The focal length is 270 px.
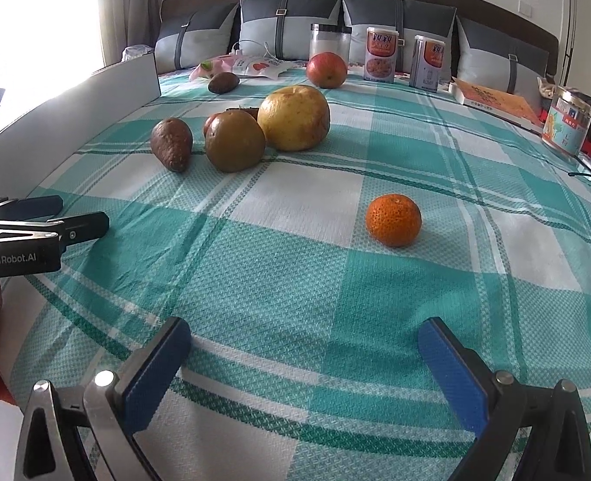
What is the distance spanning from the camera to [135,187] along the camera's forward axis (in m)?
0.195

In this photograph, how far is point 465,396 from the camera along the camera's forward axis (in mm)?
60

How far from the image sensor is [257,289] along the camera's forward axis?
0.125 meters

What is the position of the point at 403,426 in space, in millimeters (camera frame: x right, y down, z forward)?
(40, 70, 77)

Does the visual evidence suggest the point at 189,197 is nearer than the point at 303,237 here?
No

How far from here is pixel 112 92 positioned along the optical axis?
0.326 metres

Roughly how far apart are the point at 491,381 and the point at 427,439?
0.038m

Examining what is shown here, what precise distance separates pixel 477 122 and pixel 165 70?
5.422 ft

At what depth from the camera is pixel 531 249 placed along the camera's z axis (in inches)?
5.37

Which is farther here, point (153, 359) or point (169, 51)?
point (169, 51)

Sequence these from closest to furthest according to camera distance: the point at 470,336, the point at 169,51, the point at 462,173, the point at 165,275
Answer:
the point at 470,336, the point at 165,275, the point at 462,173, the point at 169,51

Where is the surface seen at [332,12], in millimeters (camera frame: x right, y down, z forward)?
(171, -1129, 965)

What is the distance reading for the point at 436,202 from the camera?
0.173 meters

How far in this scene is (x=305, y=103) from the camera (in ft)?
0.646

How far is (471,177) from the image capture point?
200 mm

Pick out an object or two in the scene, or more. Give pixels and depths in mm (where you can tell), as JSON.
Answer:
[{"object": "book", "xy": [495, 102], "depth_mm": 382}, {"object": "lone mandarin", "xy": [393, 219], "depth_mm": 132}, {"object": "tin", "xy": [567, 121]}]

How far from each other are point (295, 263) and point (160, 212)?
4.06 inches

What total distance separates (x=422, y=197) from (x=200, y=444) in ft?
0.642
